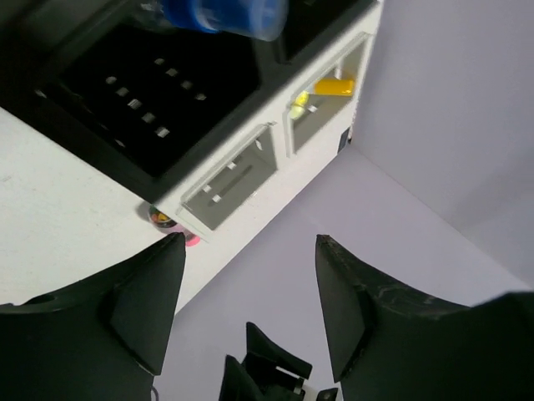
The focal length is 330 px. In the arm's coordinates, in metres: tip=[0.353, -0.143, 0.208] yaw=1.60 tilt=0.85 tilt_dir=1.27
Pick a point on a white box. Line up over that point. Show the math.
White box: at (243, 171)
Going straight down, the gripper lands at: (163, 163)
Offset right in the image ≈ 0.062 m
Offset up in the image ≈ -0.100 m
Image right, in the arm's axes = (cos(yaw), sin(yaw)) = (cos(1.60), sin(1.60)) = (-0.029, 1.000)
Image up, in the arm's axes = (-sin(yaw), cos(yaw)) = (-1.000, -0.029)
Move = offset right · image right + offset up · image up = 0.062 · (-0.029, 1.000) + (-0.100) · (-1.000, -0.029) = (0.098, 0.065) m
New position = tip + move = (0.353, -0.143) + (0.098, 0.065) = (0.451, -0.078) m
Distance to move = √(0.098² + 0.065²) = 0.118 m
Lined up to begin with (within 0.02 m)? 0.118 ≥ 0.02, so no
